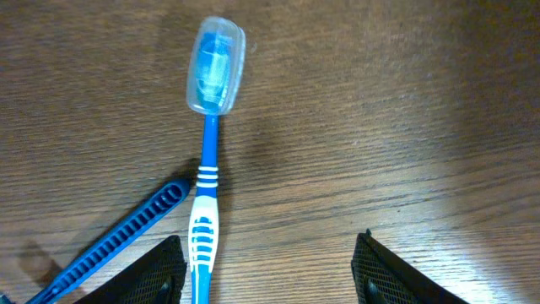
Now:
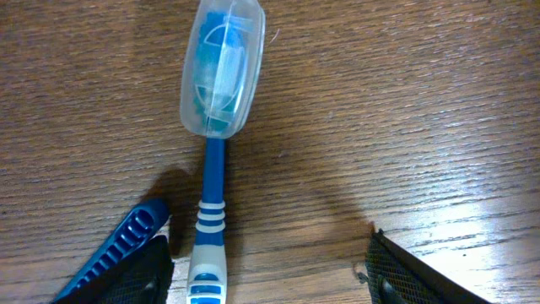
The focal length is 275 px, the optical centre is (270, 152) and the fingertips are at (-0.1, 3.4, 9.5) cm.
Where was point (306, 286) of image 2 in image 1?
[279, 235]
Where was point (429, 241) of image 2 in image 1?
[372, 200]
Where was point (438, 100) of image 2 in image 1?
[371, 93]
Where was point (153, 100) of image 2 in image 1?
[168, 94]
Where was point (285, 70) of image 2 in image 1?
[261, 72]
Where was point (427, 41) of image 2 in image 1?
[360, 52]
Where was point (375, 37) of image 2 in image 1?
[324, 49]
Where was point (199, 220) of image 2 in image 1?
[198, 179]
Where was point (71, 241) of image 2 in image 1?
[105, 199]
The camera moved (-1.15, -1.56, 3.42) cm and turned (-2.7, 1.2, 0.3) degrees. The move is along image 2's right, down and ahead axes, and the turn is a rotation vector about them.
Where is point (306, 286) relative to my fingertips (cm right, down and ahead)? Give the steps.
Match in image 1: (279, 235)
Lens distortion: small
Corrected for the turn = (279, 235) rotated by (2.7, -1.2, -0.3) degrees = (274, 221)
Parallax in y = 221 - 286 = -65 px
Pixels from centre = 221 - 152 = 69 px
Depth = (focal length * move down - pixels from centre * move ahead) / parallax = (275 * (-1.56) - 69 * 3.42) / (-65) = (-429 - 235.98) / (-65) = -664.98 / (-65) = 10.2 cm
Right of the camera = (x - centre x) * depth / focal length = (306 - 270) * 10.2 / 275 = 1.3 cm
Down from the camera = (y - centre y) * depth / focal length = (286 - 152) * 10.2 / 275 = 5.0 cm
Offset = (right, down, depth) - fingertips = (1.3, 5.0, 10.2) - (-0.1, 3.4, 9.5) = (1.4, 1.6, 0.7) cm
Is that point where the fingertips would close? maybe
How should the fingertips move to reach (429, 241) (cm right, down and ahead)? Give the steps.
Match in image 1: (372, 200)
Lens distortion: small
Corrected for the turn = (372, 200) rotated by (2.7, -1.2, -0.3) degrees = (365, 186)
Parallax in x = 365 - 429 = -64 px
Pixels from centre = 365 - 270 = 95 px
Depth = (focal length * move right - pixels from centre * move ahead) / parallax = (275 * (-1.15) - 95 * 3.42) / (-64) = (-316.25 - 324.9) / (-64) = -641.15 / (-64) = 10.0 cm
Right of the camera = (x - centre x) * depth / focal length = (429 - 270) * 10.0 / 275 = 5.8 cm
Down from the camera = (y - centre y) * depth / focal length = (241 - 152) * 10.0 / 275 = 3.2 cm
Offset = (right, down, depth) - fingertips = (5.8, 3.2, 10.0) - (-0.1, 3.4, 9.5) = (5.9, -0.2, 0.5) cm
Is that point where the fingertips would close? no
